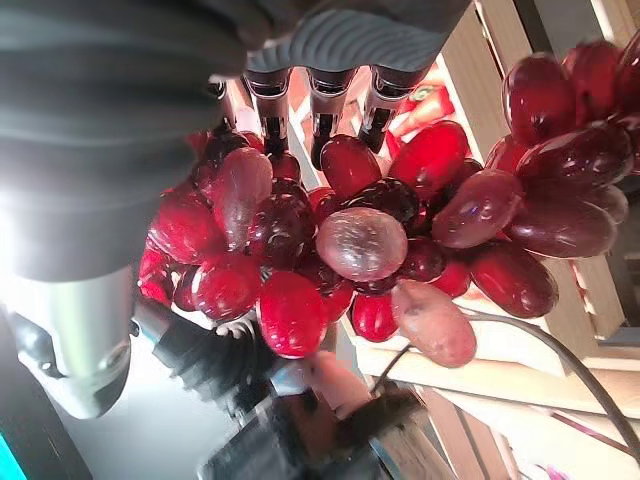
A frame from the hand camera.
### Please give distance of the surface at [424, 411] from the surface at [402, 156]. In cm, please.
12.0 centimeters.

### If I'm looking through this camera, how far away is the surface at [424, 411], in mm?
156 millimeters.

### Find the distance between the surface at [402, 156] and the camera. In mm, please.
122 millimeters.

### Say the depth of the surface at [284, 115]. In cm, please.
12.2 centimeters.

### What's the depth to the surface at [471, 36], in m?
0.322 meters.

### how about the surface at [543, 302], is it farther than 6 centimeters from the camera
Yep.

